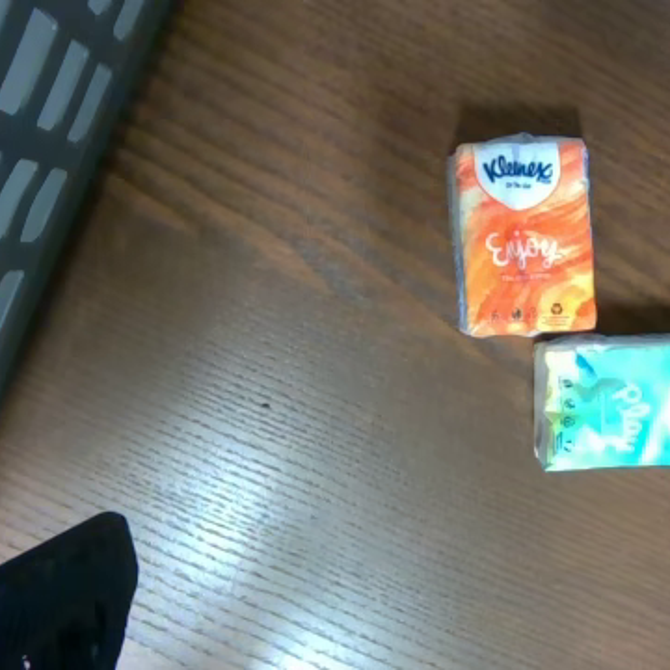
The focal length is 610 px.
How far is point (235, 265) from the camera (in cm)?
25.1
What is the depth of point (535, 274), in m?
0.232
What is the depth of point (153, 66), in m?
0.240
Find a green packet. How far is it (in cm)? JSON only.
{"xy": [628, 389], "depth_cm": 23.7}
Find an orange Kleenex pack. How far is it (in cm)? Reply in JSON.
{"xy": [520, 175], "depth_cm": 22.9}
